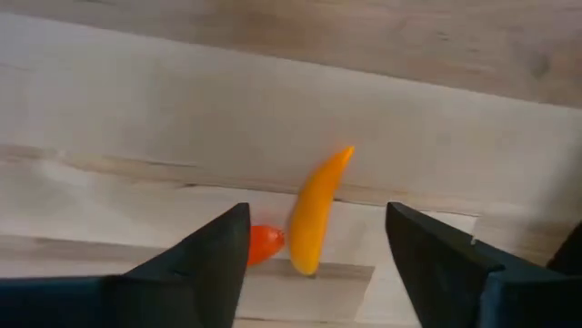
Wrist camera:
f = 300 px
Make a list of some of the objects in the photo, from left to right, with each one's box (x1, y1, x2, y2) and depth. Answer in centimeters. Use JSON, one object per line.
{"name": "orange chili pepper", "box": [247, 225, 285, 266], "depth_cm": 12.4}
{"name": "orange chili pepper", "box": [288, 147, 355, 275], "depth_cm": 11.8}

